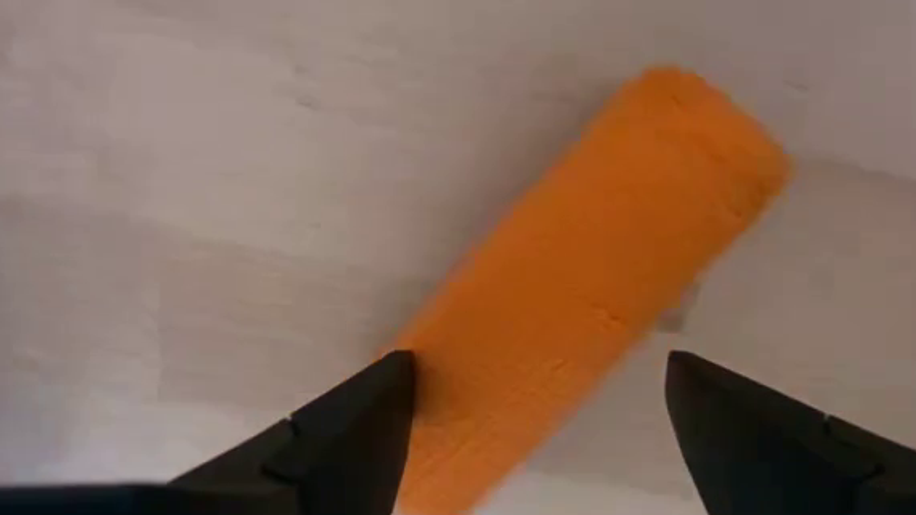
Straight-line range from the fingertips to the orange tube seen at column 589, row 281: 23 millimetres.
